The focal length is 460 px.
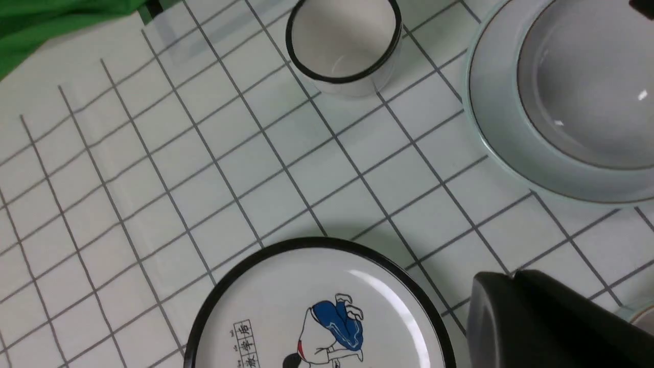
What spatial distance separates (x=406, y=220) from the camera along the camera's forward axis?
0.342 m

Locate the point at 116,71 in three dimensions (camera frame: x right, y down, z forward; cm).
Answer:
(-19.2, -10.7, 42.0)

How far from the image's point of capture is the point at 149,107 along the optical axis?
1.332 ft

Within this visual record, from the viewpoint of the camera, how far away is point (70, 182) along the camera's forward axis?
1.335 ft

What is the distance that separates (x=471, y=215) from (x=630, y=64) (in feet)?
0.505

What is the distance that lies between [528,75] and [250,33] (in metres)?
0.227

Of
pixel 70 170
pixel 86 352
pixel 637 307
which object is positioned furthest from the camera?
pixel 70 170

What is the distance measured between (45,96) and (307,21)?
275 mm

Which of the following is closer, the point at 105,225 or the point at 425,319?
the point at 425,319

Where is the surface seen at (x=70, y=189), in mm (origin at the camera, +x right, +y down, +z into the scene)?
(-225, 0, 406)

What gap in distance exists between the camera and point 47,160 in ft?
1.366

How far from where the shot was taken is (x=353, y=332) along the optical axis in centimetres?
32.8

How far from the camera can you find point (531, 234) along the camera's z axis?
1.060 ft

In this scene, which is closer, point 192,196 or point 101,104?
point 192,196

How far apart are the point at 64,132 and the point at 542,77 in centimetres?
40.1

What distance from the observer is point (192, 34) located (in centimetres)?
41.2

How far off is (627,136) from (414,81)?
0.153 m

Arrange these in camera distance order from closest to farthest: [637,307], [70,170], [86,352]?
1. [637,307]
2. [86,352]
3. [70,170]

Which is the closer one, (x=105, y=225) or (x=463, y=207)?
(x=463, y=207)

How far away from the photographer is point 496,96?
334 millimetres

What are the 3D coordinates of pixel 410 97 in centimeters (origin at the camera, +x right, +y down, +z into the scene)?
(6.4, -7.2, 36.0)

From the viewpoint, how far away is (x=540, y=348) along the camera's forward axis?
0.086m

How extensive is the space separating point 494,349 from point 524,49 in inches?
10.65
